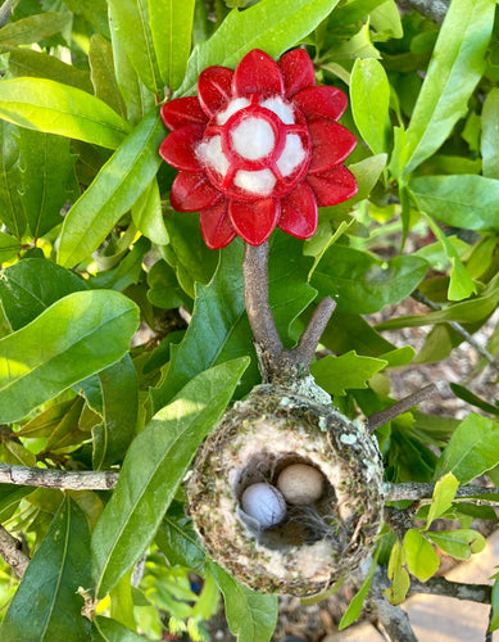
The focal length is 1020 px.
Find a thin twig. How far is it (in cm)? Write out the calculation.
Position in the image: (399, 407)
Opposite edges: (367, 426), (435, 387)
Apparent size = √((435 - 367)² + (426 - 387)²) = 78 px
Real size ≈ 1.8 cm
Depth = focal length · real size / apparent size = 1020 · 1.8 / 78 = 23.5 cm
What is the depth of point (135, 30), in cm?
22.3
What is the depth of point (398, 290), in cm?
25.7
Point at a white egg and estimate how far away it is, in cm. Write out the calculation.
Position in the image: (300, 484)
Opposite edges: (277, 480), (323, 487)
Apparent size = √((323 - 277)² + (487 - 480)²) = 47 px
Real size ≈ 1.0 cm
Depth = focal length · real size / apparent size = 1020 · 1.0 / 47 = 21.7 cm
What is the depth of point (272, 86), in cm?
21.9
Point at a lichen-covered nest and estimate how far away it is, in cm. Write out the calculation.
Position in the image: (303, 527)
Opposite edges: (257, 388), (318, 591)
Apparent size = √((318 - 257)² + (591 - 388)²) = 212 px
Real size ≈ 4.4 cm
Depth = focal length · real size / apparent size = 1020 · 4.4 / 212 = 21.2 cm
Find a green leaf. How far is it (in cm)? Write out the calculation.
Position in the image: (157, 471)
Opposite edges: (98, 595), (241, 358)
Apparent size = √((241 - 98)² + (595 - 358)²) = 277 px
Real size ≈ 5.7 cm
Depth = focal length · real size / apparent size = 1020 · 5.7 / 277 = 21.0 cm
